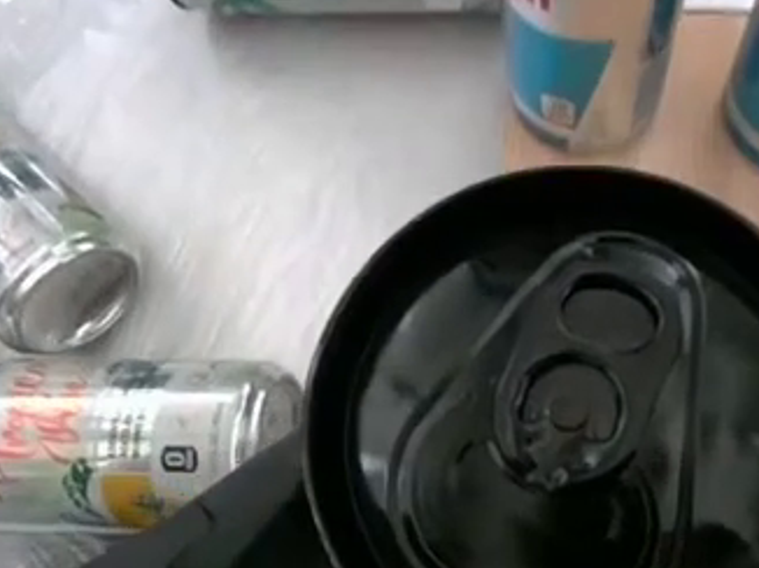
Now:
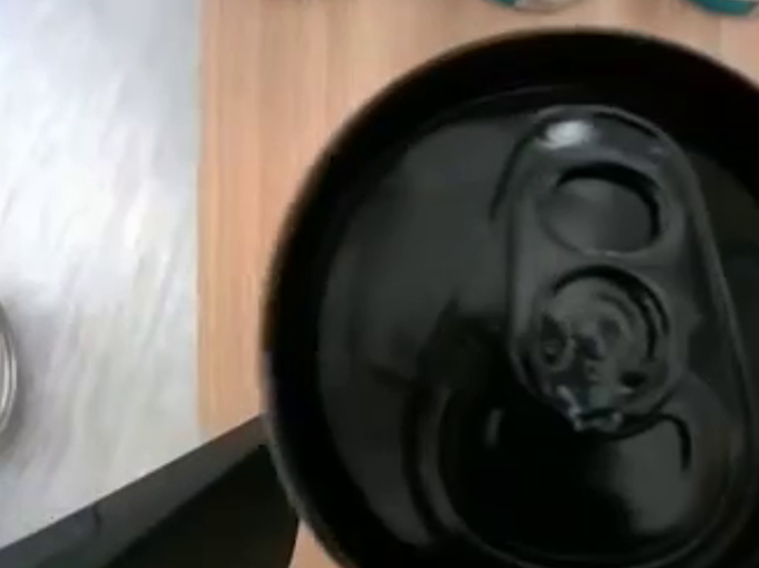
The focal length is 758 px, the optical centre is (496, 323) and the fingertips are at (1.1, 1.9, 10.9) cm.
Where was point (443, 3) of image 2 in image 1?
[715, 169]
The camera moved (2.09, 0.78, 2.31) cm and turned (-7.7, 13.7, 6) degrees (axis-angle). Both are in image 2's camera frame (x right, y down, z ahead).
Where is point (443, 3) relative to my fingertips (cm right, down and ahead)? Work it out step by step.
Match in image 1: (715, 169)
Lens distortion: small
Corrected for the turn = (715, 169) rotated by (7.7, -13.7, -6) degrees = (510, 54)
Disparity in x = 510 − 443 = 67 px
Pixels from centre = 510 − 496 = 14 px
Depth = (focal length × move right − pixels from centre × move ahead) / disparity = (758 × 2.09 − 14 × 2.31) / 67 = (1584.22 − 32.34) / 67 = 1551.88 / 67 = 23.2 cm
Right of the camera = (x − centre x) × depth / focal length = (443 − 496) × 23.2 / 758 = -1.6 cm
Down from the camera = (y − centre y) × depth / focal length = (3 − 323) × 23.2 / 758 = -9.8 cm
From the fingertips = (right, down, depth) − fingertips = (-1.6, -9.8, 23.2) − (1.1, 1.9, 10.9) = (-2.7, -11.7, 12.3) cm
Is that point where the fingertips would close? no
